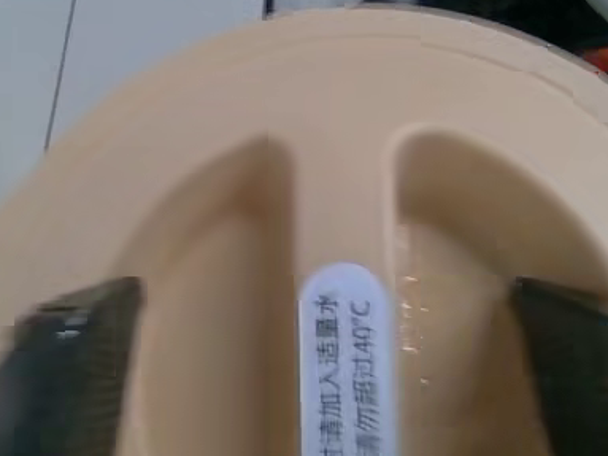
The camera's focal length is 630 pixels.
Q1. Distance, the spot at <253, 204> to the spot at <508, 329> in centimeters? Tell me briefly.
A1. Best guess: 4.8 centimeters.

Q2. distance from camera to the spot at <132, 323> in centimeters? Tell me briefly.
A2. About 10.0 centimeters.

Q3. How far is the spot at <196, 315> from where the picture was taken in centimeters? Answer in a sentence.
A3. The spot at <196, 315> sits about 10.8 centimeters away.

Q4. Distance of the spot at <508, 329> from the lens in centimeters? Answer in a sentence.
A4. The depth is 10.6 centimeters.

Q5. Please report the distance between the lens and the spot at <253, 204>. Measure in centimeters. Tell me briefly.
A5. Depth: 11.1 centimeters.

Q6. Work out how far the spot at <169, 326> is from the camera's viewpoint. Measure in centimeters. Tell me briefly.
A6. About 10.9 centimeters.

